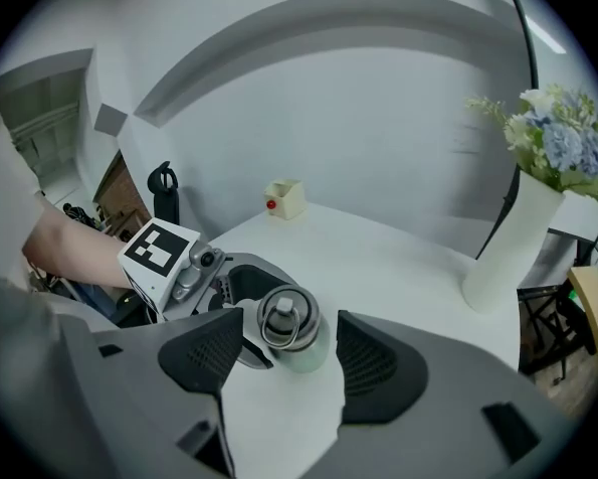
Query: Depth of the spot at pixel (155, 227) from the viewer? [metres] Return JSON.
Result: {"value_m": 0.132}
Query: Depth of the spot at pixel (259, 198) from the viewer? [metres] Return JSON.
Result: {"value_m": 0.821}
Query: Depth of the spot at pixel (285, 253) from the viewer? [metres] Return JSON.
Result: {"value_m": 0.383}
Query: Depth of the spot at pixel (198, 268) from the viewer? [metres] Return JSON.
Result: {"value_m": 0.147}
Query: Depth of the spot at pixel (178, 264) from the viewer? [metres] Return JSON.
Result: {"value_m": 0.126}
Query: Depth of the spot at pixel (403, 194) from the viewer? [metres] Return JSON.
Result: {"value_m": 0.595}
